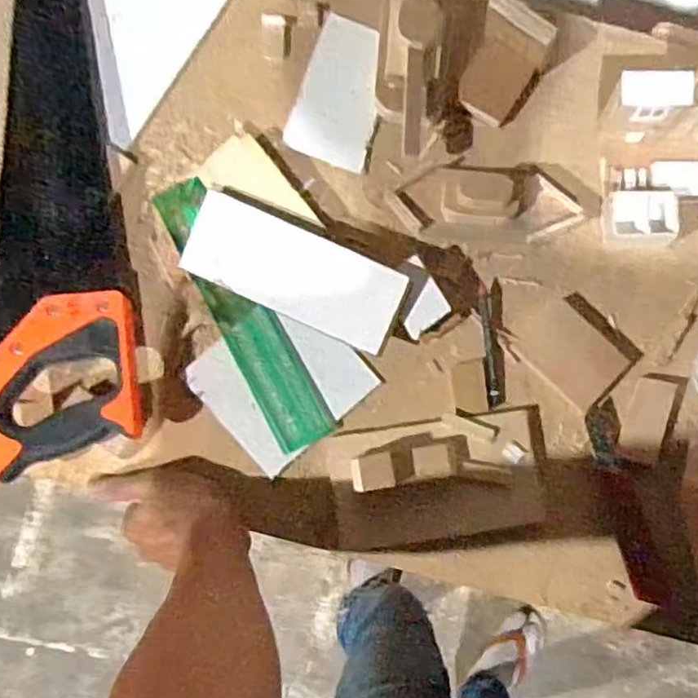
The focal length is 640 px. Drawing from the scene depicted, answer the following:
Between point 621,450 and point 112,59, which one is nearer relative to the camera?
point 621,450

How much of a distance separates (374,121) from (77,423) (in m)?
0.36

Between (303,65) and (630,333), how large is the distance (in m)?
0.37

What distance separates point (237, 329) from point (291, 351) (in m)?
0.05

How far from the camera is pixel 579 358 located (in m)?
0.55

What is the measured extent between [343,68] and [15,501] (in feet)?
3.86

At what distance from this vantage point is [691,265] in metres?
0.56

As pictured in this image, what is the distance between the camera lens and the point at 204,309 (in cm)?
58.9

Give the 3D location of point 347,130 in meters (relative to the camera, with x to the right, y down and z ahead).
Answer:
(0.006, -0.184, 0.608)

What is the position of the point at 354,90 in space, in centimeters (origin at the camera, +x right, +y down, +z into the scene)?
(1.2, -21.7, 61.0)

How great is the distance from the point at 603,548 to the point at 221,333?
38.6 cm

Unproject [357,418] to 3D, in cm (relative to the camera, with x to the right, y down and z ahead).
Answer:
(1.2, 6.6, 56.5)

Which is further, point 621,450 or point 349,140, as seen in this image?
point 349,140

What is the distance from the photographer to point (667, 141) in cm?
57.9

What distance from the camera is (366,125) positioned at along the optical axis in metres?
0.60

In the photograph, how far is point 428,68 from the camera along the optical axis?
0.58 meters

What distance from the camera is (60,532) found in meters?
1.31

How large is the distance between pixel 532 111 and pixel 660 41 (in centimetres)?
13.4

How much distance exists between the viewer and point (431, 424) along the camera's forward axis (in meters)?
0.55

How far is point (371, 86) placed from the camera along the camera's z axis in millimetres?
607
